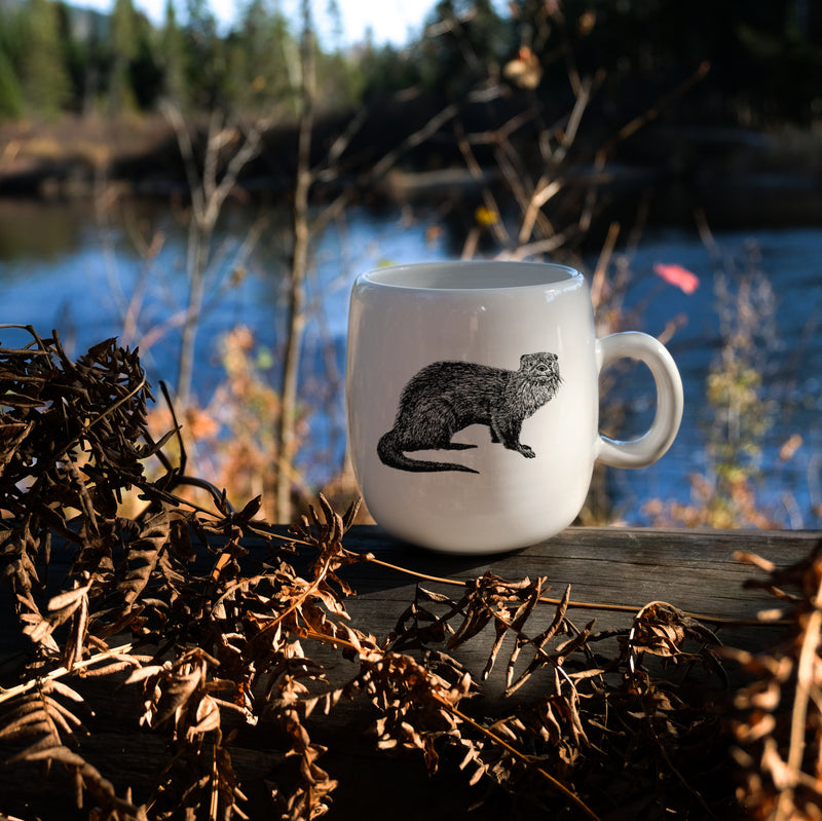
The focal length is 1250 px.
Find the distance between the mug rim near (475, 270) and the spot at pixel (40, 389). Use cm.
=> 18.9
From the camera's point of view, is the mug rim near (475, 270) more than 40 centimeters away?
=> yes
Which of the two, the spot at pixel (3, 658) or the mug handle near (664, 400), is further from the camera?
=> mug handle near (664, 400)
need distance the coffee mug near (485, 400) to the mug handle near (664, 400)
Use cm.
=> 8.1
How far is the coffee mug near (485, 400) from me, looking through this camera in cm?
=> 41.8
So how far away from us is the spot at pixel (40, 389) in this picture in cm?
=> 36.8
